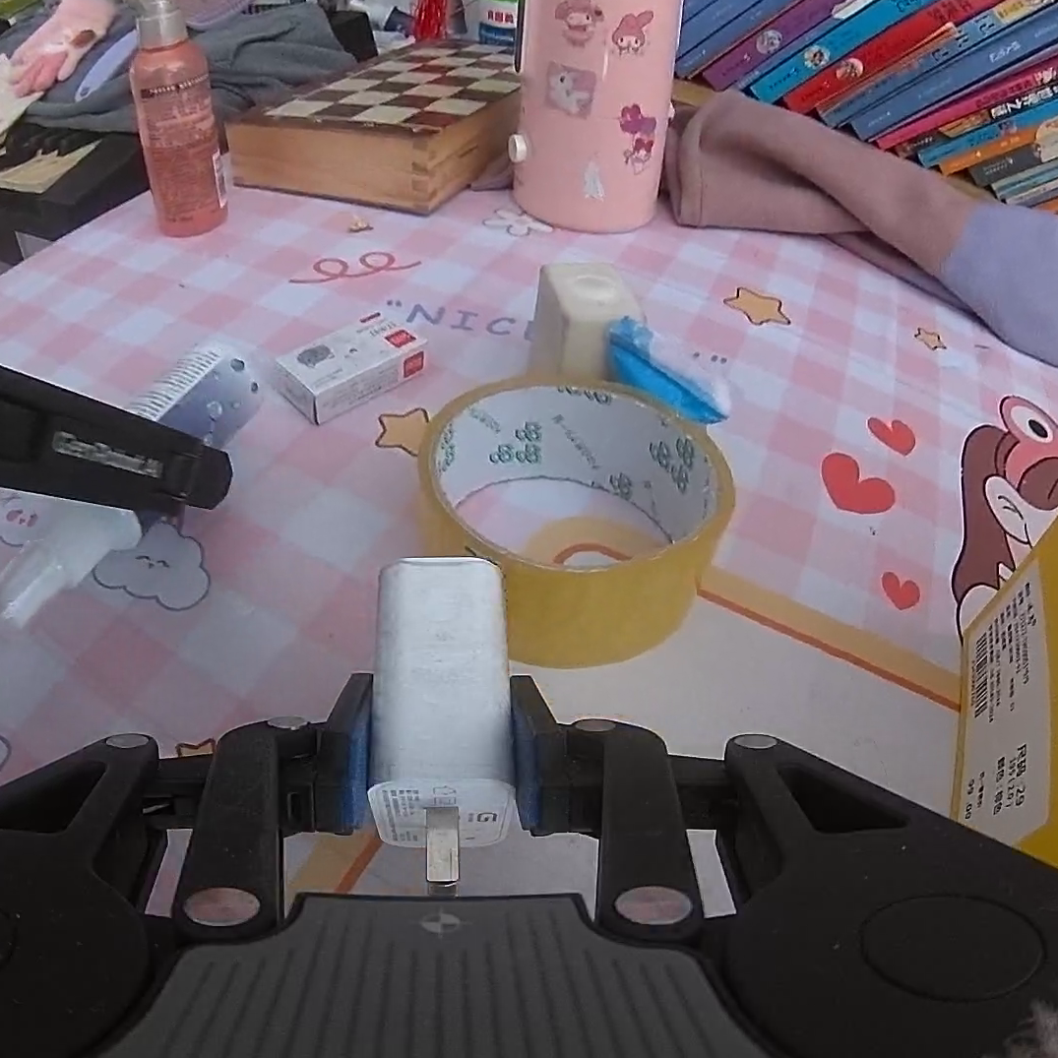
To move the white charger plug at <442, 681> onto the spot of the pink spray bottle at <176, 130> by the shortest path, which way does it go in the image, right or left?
left
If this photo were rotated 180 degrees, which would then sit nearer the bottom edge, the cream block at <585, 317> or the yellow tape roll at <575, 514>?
the cream block
